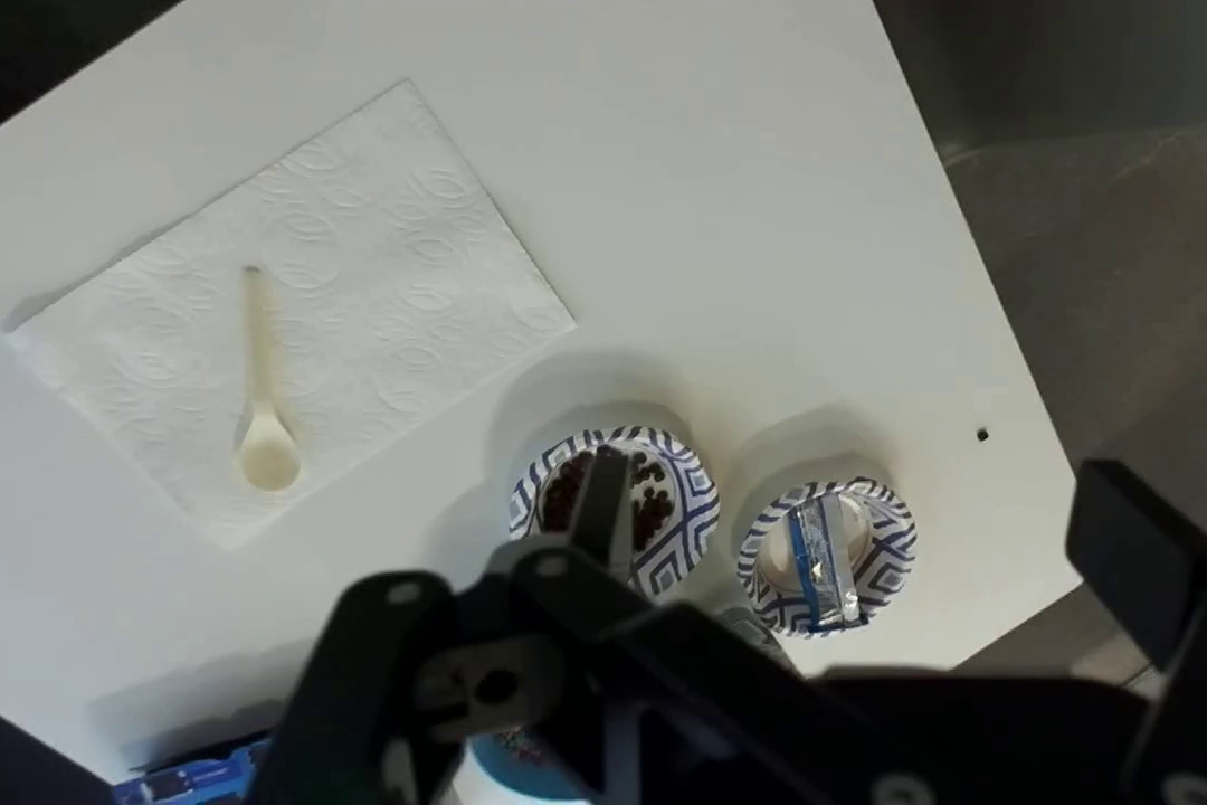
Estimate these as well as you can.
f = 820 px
**Question:** how long is the napkin at (x=398, y=291)
Give it in cm. Roughly is fine. Don't use digits.
**Answer:** Twenty-eight centimetres

**Question:** Can you measure the pale spoon at (x=269, y=454) to the napkin at (x=398, y=291) in cm? Roughly is fine. Don't use digits.
**Answer:** Fourteen centimetres

**Question:** How wide must the gripper open to fit around the napkin at (x=398, y=291) in cm? Roughly is fine. Don't use digits.
**Answer:** Eighteen centimetres

**Question:** Please tell me the depth of the napkin at (x=398, y=291) as seen from the camera. Give it in cm. Roughly is fine. Don't use digits.
**Answer:** Fifty-two centimetres

